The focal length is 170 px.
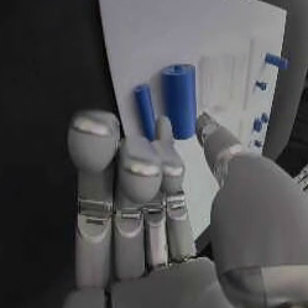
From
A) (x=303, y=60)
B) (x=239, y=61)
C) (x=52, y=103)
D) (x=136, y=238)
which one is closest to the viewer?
(x=136, y=238)

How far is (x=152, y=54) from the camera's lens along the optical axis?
156 mm

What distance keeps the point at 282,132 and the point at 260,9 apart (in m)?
0.491

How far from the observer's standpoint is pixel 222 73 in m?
0.213

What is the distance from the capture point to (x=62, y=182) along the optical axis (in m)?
0.156

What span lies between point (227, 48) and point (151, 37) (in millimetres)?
119

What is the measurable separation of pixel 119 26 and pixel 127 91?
1.95 inches

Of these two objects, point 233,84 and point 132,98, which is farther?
point 233,84

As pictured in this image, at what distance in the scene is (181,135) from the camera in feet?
0.587

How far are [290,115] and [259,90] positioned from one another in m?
0.404

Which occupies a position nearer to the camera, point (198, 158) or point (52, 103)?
point (52, 103)

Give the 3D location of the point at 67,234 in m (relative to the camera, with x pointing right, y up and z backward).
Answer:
(-0.104, -0.072, -0.176)

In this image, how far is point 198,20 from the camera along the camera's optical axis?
0.534 ft

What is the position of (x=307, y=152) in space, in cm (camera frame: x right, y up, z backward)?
(129.2, 2.5, -100.4)

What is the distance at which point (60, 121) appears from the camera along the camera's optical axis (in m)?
0.137

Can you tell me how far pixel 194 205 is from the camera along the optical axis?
29.6cm

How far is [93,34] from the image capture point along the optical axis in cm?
12.3

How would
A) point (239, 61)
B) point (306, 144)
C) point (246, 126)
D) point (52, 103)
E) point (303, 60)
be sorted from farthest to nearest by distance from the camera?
point (306, 144)
point (303, 60)
point (246, 126)
point (239, 61)
point (52, 103)

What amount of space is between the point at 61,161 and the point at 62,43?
0.268 feet

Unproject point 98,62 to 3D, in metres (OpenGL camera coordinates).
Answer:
(-0.050, 0.062, -0.135)

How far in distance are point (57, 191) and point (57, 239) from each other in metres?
0.053

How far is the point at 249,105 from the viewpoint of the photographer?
0.920 feet

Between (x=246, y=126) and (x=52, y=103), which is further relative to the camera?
(x=246, y=126)
